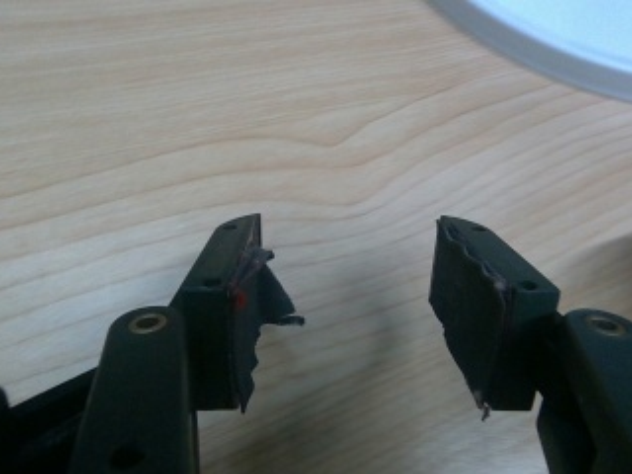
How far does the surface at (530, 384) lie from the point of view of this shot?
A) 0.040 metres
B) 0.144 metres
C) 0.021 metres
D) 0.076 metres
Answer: D
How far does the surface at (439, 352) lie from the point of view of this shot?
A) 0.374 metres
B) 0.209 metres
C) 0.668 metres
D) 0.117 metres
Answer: D
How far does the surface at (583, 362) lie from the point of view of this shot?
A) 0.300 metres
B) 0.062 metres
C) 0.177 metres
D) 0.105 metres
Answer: B
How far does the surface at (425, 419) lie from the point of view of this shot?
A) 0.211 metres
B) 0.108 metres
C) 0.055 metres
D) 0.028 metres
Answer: B
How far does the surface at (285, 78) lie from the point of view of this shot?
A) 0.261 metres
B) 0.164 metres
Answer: B
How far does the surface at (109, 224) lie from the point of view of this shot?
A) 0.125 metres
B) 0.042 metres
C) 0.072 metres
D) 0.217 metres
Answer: A
